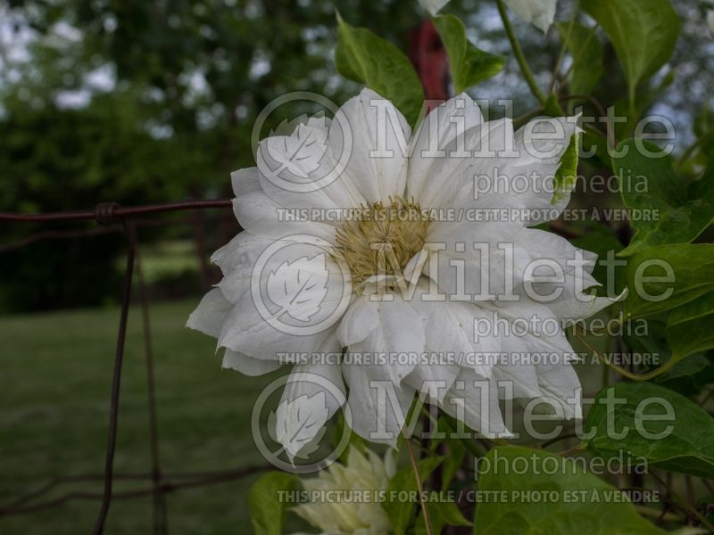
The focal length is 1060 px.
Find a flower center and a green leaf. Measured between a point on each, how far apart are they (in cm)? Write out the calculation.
Flower center: pixel (382, 238), depth: about 37.4 cm
Green leaf: pixel (378, 68), depth: about 43.3 cm
Difference in the image plane: about 7.1 cm
Depth difference = 43.3 - 37.4 = 5.9 cm
Total distance = sqrt(difference in the image plane^2 + depth difference^2) = sqrt(7.1^2 + 5.9^2) = 9.2 cm
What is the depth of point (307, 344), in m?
0.342
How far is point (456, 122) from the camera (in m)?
0.354
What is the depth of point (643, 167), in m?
0.367
